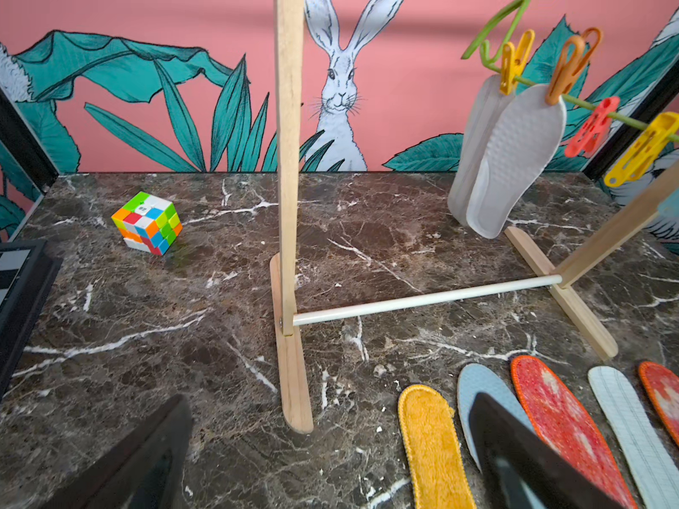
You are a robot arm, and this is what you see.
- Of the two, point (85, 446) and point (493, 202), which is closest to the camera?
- Point (85, 446).
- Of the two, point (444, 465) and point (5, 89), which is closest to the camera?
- Point (444, 465).
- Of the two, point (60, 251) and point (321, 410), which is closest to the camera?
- Point (321, 410).
